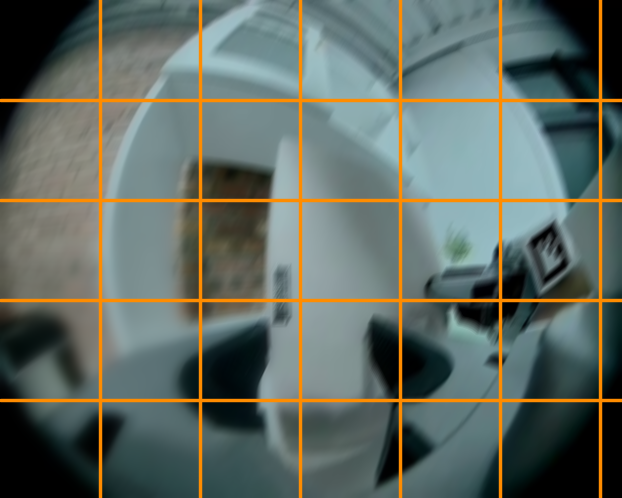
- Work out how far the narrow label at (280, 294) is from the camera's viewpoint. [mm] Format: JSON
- {"result_mm": 82}
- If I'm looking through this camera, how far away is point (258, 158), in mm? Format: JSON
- {"result_mm": 342}
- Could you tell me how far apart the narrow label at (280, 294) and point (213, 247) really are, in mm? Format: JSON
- {"result_mm": 408}
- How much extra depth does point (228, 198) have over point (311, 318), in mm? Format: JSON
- {"result_mm": 318}
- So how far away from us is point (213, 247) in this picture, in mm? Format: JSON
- {"result_mm": 378}
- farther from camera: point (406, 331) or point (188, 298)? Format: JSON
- {"result": "point (188, 298)"}
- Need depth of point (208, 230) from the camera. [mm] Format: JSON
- {"result_mm": 370}
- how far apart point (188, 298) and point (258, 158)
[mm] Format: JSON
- {"result_mm": 437}
